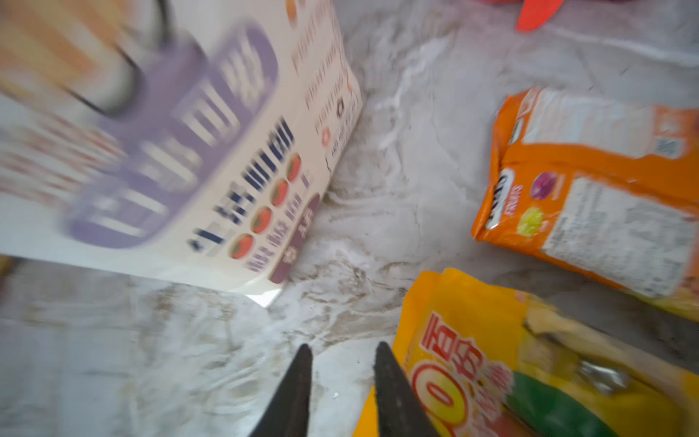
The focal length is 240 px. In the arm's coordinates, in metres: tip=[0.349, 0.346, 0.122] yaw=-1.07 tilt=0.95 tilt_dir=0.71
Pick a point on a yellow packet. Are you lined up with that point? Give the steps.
Yellow packet: at (510, 370)
Going straight down, the gripper lands at: (378, 350)
Gap right in the image ≈ 0.067 m
Gap up in the image ≈ -0.006 m
Image right, in the arm's axes = (cos(yaw), sin(yaw)) = (cos(-1.07), sin(-1.07)) = (0.480, -0.877)
Image up, in the arm's axes = (-sin(yaw), cos(yaw)) = (0.877, 0.480)
Move = gap right × image right + gap up × image up = 0.067 × (0.480, -0.877) + (-0.006) × (0.877, 0.480) = (0.027, -0.062) m
Target = tip + move = (0.349, 0.346) + (0.027, -0.062) = (0.376, 0.284) m
Length of the move = √(0.027² + (-0.062)²) = 0.068 m
Lined up (within 0.02 m)? 0.068 ≥ 0.02, so no
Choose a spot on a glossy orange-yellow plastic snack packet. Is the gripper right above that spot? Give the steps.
Glossy orange-yellow plastic snack packet: at (591, 202)
Going straight down, the gripper lands at: (378, 350)
Gap right in the image ≈ 0.137 m
Gap up in the image ≈ 0.073 m
Image right, in the arm's axes = (cos(yaw), sin(yaw)) = (cos(-1.07), sin(-1.07)) = (0.480, -0.877)
Image up, in the arm's axes = (-sin(yaw), cos(yaw)) = (0.877, 0.480)
Move = gap right × image right + gap up × image up = 0.137 × (0.480, -0.877) + 0.073 × (0.877, 0.480) = (0.130, -0.085) m
Target = tip + move = (0.349, 0.346) + (0.130, -0.085) = (0.479, 0.261) m
Length of the move = √(0.130² + (-0.085)²) = 0.155 m
Lined up (within 0.02 m)? 0.155 ≥ 0.02, so no
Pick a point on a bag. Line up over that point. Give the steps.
Bag: at (180, 113)
Going straight down, the gripper lands at: (378, 350)
Gap right in the image ≈ -0.040 m
Gap up in the image ≈ 0.072 m
Image right, in the arm's axes = (cos(yaw), sin(yaw)) = (cos(-1.07), sin(-1.07)) = (0.480, -0.877)
Image up, in the arm's axes = (-sin(yaw), cos(yaw)) = (0.877, 0.480)
Move = gap right × image right + gap up × image up = -0.040 × (0.480, -0.877) + 0.072 × (0.877, 0.480) = (0.044, 0.070) m
Target = tip + move = (0.349, 0.346) + (0.044, 0.070) = (0.393, 0.416) m
Length of the move = √(0.044² + 0.070²) = 0.083 m
Lined up to begin with (within 0.02 m)? 0.083 ≥ 0.02, so no
